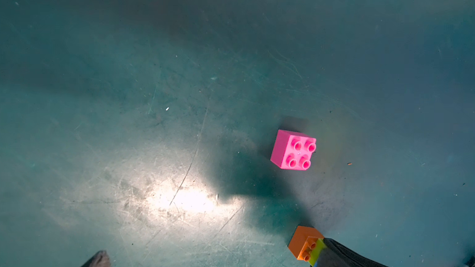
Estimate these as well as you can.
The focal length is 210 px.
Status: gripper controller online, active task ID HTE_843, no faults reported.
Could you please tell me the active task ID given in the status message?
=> The task ID is HTE_843.
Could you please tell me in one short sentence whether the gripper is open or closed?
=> The gripper appears to be open, with its fingertips set well apart.
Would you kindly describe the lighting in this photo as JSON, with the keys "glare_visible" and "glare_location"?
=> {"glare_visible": true, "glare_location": "lower left part of the surface"}
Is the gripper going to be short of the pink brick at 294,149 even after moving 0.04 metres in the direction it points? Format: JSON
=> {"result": true}
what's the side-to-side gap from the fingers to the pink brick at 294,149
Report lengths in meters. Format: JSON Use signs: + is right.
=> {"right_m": 0.075}
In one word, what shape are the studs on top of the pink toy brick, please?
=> Round
